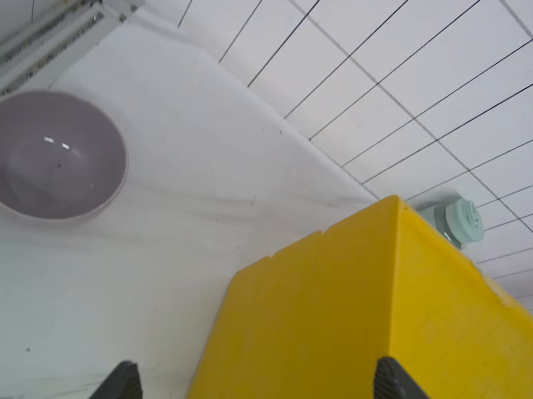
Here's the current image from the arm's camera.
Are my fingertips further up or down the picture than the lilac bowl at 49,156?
down
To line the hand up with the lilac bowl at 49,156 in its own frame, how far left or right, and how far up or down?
18.8 centimetres left; 4.6 centimetres down
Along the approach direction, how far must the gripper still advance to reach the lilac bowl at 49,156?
23.8 centimetres
